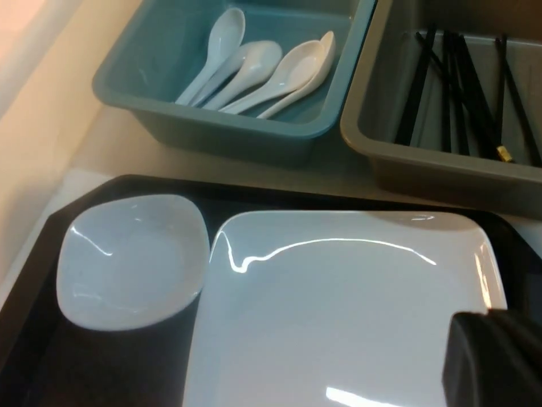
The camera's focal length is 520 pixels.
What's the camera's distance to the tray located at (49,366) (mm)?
422 millimetres
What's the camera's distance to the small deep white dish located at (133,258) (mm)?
465 millimetres
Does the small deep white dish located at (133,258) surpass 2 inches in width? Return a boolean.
true
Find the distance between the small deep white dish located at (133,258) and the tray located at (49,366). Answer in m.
0.11 metres
